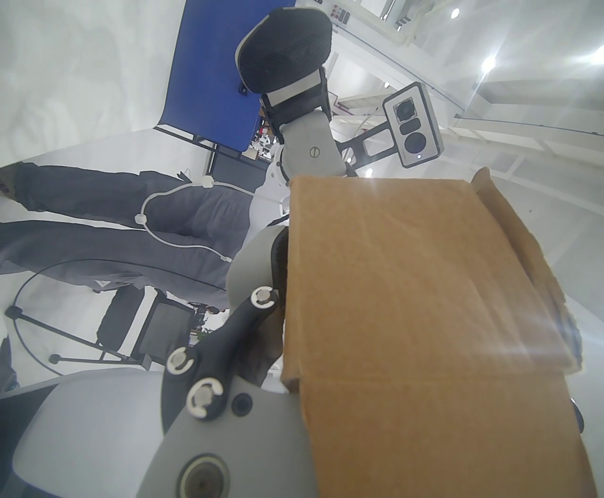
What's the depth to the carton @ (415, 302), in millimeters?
~66mm
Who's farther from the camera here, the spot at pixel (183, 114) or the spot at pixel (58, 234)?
the spot at pixel (58, 234)
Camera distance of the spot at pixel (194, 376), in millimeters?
~65mm
